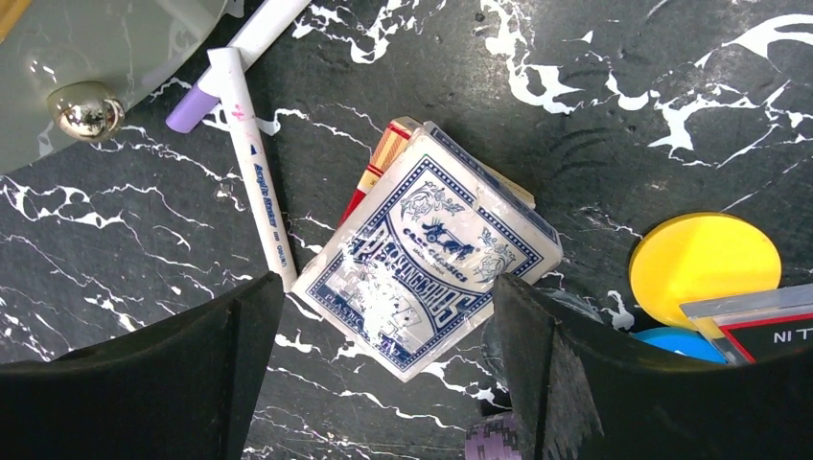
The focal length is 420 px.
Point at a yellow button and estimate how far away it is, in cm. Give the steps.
Pixel: (707, 258)
Opposite edges: (677, 217), (718, 297)
Size in the image = √((718 − 677)² + (297 − 217)²) = 90 px
Actual size ≈ 3.6 cm
Distance = focal length × actual size / size in the image = 420 × 3.6 / 90 = 16.8 cm
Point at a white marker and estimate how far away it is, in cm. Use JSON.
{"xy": [224, 57], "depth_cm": 17.2}
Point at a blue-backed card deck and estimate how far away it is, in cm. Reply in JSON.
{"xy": [438, 232], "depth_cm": 14.9}
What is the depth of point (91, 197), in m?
0.257
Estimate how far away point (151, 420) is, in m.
0.074
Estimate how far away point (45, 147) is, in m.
0.185
